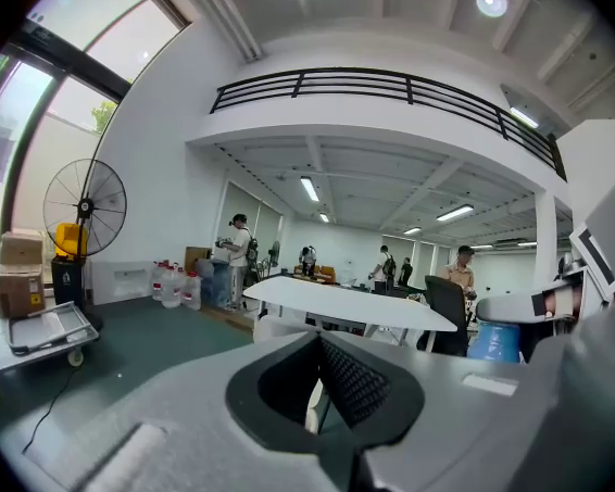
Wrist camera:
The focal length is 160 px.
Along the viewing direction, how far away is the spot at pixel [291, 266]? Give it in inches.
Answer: Close to 243.0 inches.
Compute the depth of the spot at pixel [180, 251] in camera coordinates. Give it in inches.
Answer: Roughly 99.2 inches.
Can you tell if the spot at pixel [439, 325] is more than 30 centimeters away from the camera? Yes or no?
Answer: yes
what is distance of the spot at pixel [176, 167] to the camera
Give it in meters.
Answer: About 2.116 meters from the camera.
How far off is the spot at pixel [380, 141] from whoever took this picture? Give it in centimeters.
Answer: Roughly 196.1 centimeters from the viewpoint.
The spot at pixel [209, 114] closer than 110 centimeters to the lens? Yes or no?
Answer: no
